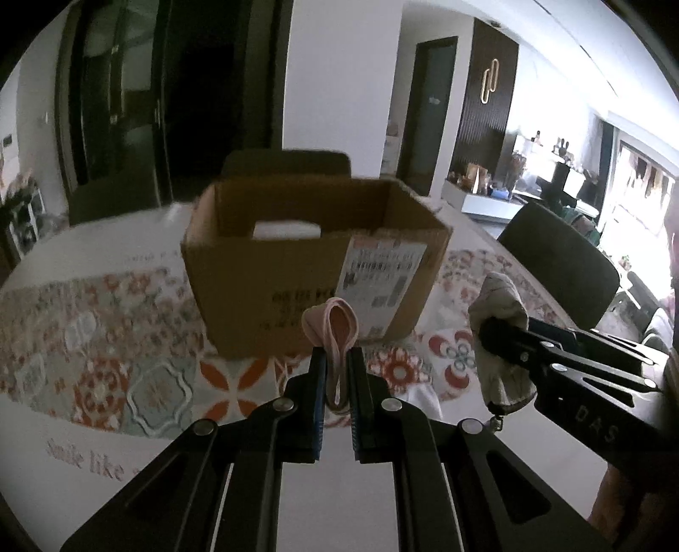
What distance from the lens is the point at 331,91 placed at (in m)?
1.10

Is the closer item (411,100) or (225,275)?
(225,275)

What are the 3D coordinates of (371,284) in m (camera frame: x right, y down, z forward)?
(0.032, -0.004, 0.238)

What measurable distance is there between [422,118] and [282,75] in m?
2.54

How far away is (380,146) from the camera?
4.532 ft

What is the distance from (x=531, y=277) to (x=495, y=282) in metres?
0.48

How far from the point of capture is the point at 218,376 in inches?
9.95

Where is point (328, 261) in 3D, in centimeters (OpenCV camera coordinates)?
(-0.6, -2.2, 20.8)

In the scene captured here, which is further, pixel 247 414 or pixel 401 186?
pixel 401 186

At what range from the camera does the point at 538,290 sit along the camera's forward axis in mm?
434

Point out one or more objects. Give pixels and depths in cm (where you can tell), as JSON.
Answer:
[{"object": "limp pink band", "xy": [332, 328]}, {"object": "open cardboard box", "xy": [306, 271], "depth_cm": 20.9}, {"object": "table", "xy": [128, 446]}]

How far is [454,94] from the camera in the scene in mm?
1927

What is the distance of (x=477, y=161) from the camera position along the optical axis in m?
2.31

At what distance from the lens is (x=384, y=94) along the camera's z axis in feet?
3.80

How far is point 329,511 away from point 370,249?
0.23m

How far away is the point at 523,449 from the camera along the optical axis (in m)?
0.20

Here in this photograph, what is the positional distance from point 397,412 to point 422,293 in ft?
0.69

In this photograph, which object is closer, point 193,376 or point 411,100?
point 193,376
